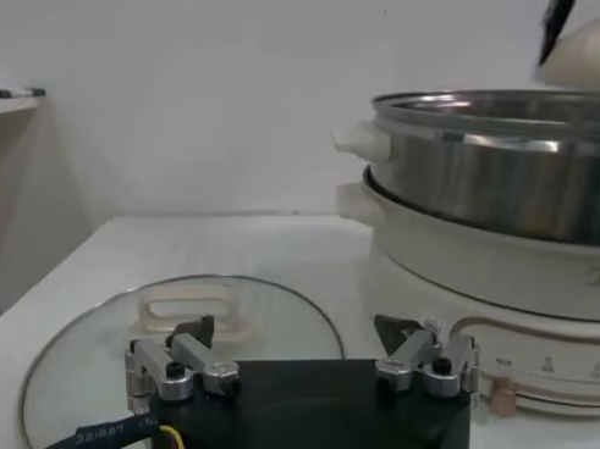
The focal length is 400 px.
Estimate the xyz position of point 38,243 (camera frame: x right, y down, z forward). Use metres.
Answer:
(-0.500, 0.036, 0.731)

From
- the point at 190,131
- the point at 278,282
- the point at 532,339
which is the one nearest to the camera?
the point at 532,339

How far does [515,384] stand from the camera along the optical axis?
0.30 meters

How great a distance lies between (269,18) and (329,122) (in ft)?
0.60

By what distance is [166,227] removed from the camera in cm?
66.1

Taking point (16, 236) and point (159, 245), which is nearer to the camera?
point (159, 245)

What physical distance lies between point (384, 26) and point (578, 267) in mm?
479

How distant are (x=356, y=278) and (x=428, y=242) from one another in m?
0.21

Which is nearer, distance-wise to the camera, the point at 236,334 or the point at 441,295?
the point at 441,295

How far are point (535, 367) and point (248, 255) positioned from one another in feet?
1.22

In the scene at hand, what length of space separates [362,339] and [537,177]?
0.736 ft

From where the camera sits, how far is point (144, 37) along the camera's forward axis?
610mm

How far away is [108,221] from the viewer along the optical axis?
68.4 centimetres

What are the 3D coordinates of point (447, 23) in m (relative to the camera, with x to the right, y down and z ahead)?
(0.220, -0.300, 0.615)

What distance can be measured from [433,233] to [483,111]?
23.9 cm

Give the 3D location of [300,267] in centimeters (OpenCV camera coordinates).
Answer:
(-0.1, 5.8, 54.1)

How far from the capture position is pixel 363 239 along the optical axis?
62.4cm

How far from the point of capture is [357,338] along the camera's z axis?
40.6 cm

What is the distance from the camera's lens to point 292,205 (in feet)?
2.35

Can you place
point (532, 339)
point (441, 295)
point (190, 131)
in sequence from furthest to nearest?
point (190, 131)
point (441, 295)
point (532, 339)

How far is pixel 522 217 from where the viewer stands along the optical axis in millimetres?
266

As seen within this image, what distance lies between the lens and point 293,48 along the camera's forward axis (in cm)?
62.2

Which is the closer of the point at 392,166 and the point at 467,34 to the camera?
the point at 392,166
